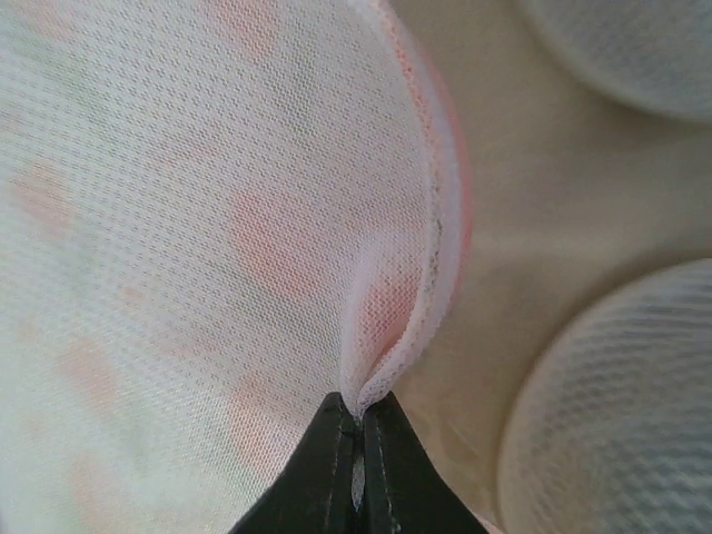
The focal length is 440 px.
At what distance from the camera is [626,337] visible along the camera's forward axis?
5.41 inches

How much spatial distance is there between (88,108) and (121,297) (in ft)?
0.141

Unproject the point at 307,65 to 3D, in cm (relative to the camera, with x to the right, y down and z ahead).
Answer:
(-1.0, -4.0, 8.8)

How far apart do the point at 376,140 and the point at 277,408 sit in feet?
0.221

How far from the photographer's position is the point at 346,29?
0.085 metres

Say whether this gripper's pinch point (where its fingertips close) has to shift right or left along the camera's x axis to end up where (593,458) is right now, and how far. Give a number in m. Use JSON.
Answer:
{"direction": "right", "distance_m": 0.067}

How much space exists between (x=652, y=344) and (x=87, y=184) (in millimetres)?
161

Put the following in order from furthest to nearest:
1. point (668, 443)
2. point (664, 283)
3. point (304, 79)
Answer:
point (664, 283) > point (668, 443) > point (304, 79)

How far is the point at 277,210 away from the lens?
0.095m

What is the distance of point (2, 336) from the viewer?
0.108m

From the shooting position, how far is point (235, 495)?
116mm

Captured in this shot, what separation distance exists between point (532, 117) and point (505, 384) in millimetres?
95

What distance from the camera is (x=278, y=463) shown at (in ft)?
0.365

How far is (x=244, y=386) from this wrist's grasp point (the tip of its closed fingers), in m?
0.030

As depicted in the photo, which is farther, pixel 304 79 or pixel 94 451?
pixel 94 451

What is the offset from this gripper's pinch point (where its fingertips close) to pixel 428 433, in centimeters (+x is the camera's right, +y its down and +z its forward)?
(2.6, 2.8, 6.4)

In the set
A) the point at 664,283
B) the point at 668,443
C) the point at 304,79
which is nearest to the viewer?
the point at 304,79

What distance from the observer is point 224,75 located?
0.295ft

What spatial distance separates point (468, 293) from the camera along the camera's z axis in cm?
15.3

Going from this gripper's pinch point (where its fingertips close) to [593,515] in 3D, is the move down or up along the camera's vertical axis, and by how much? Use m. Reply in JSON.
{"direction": "down", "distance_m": 0.035}

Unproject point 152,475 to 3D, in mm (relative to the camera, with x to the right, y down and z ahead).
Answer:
(-55, 57, 116)

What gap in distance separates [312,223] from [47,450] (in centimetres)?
9.5

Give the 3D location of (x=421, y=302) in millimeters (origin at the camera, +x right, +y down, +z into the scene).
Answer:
(14, 8, 93)

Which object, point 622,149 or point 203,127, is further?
point 622,149

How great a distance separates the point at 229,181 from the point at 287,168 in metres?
0.013

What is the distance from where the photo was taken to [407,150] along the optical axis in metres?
0.089

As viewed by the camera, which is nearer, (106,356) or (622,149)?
(106,356)
